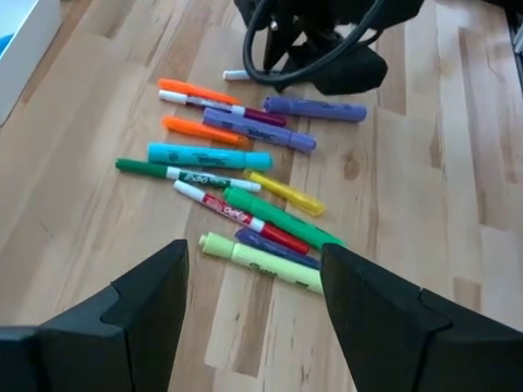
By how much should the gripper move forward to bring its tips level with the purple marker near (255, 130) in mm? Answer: 270
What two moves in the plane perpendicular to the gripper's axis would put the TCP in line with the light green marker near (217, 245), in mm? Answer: 22 left; 86 down
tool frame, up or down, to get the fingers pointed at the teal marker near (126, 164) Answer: down
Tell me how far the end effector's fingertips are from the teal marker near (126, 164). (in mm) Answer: 245
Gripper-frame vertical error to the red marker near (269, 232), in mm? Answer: 83 down
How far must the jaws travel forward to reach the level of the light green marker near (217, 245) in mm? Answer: 176
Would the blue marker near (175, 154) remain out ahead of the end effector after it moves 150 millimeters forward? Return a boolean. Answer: true
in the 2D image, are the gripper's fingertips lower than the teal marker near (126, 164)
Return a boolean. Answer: true
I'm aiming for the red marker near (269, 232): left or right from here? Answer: right
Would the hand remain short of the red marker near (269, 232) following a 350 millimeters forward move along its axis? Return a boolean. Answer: false
